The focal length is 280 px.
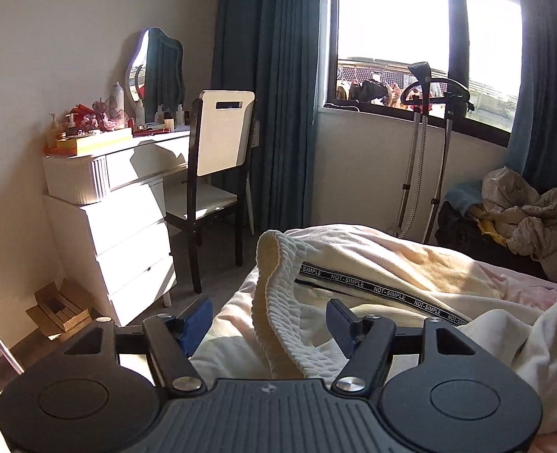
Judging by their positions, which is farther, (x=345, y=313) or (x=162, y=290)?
(x=162, y=290)

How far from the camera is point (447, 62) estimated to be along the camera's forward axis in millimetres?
1246

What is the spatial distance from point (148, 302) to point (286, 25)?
159.5cm

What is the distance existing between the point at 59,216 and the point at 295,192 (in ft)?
4.219

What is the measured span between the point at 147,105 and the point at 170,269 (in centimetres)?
78.2

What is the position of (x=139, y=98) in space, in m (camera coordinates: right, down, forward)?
(-0.612, -0.579, 1.041)

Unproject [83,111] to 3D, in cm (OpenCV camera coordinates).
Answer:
(-69.4, -42.3, 75.9)

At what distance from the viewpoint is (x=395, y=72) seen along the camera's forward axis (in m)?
1.447

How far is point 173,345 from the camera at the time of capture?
0.246 feet

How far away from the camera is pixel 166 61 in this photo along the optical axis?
1.144 meters

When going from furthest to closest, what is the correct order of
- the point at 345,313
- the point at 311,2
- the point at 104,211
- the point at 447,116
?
the point at 311,2
the point at 447,116
the point at 104,211
the point at 345,313

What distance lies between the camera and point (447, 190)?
1366mm

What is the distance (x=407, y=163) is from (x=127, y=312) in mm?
1540

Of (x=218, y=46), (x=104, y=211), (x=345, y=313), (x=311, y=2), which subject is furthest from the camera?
(x=218, y=46)

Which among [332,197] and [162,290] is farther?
[332,197]

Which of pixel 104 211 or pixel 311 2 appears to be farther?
pixel 311 2

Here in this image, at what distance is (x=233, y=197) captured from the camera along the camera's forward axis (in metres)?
1.328

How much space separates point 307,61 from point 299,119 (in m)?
0.350

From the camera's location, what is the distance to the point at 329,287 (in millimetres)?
297

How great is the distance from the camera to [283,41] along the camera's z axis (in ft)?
4.429

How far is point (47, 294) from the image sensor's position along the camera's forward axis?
0.819 metres

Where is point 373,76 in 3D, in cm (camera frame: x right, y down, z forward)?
(60.7, -95.3, 152.0)

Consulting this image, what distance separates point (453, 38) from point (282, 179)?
1.428 meters
